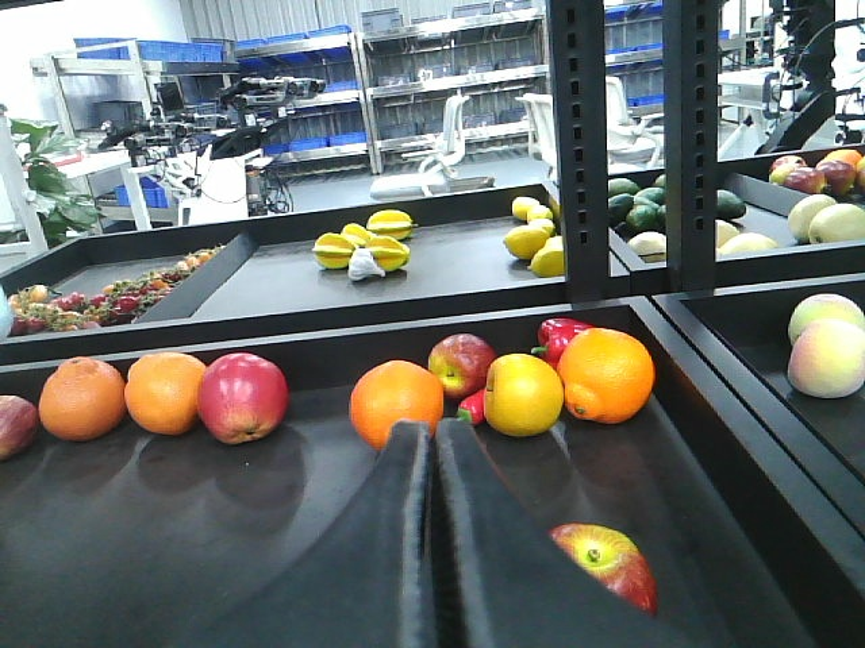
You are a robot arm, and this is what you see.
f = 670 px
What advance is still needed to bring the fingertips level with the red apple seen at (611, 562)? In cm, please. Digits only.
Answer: 20.8
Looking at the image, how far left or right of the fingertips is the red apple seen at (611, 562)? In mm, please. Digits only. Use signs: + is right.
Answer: +108
